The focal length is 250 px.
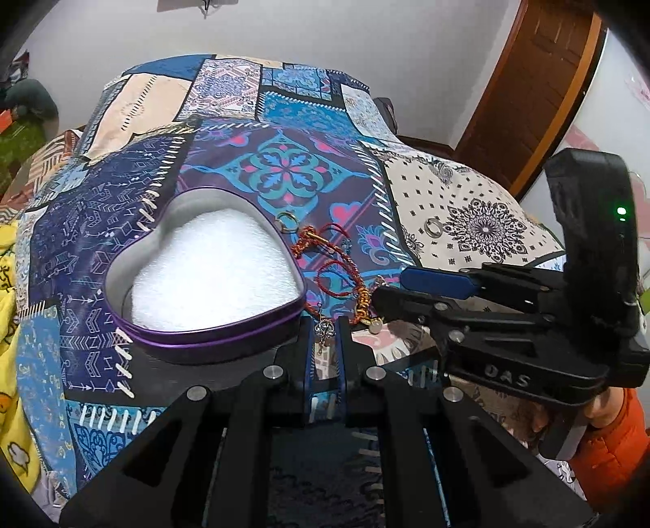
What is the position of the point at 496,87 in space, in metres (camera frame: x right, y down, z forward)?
(1.326, -1.354, 1.236)

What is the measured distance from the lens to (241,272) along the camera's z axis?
0.117 m

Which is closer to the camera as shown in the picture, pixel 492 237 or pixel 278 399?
pixel 278 399

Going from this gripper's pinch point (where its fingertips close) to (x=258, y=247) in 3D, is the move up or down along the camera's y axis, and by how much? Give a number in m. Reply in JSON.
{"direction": "up", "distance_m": 0.042}

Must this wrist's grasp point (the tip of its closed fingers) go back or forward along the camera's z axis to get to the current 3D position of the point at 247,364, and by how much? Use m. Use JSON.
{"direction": "back", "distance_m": 0.018}

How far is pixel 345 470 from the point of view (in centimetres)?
8.4

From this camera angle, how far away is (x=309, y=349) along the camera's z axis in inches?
3.67

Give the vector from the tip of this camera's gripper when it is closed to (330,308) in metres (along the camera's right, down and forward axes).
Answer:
(0.003, -0.006, 0.021)

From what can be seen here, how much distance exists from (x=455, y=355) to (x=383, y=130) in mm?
621

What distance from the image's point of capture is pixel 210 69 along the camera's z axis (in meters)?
0.455

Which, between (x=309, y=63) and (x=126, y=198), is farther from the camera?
(x=309, y=63)

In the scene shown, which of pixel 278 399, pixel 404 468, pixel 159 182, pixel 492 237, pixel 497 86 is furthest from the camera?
pixel 497 86

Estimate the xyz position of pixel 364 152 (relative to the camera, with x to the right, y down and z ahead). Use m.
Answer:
(0.044, -0.124, 0.263)

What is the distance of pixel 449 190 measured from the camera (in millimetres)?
288

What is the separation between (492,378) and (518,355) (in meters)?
0.014

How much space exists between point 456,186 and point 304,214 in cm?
22.3

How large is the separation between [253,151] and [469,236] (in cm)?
23.5

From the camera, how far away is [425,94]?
142.3 cm

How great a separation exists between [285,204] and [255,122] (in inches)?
5.69

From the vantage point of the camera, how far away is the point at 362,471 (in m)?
0.085

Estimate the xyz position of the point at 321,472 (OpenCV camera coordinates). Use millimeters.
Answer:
(-2, 94, 82)

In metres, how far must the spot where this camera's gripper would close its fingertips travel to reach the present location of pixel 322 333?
0.010

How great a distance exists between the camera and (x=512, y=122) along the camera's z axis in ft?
4.018

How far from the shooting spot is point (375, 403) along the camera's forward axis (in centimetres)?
6.8

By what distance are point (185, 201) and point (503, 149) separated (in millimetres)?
2045

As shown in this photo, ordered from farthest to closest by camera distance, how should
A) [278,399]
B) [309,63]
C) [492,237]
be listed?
[309,63] → [492,237] → [278,399]

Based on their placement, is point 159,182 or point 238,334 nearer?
point 238,334
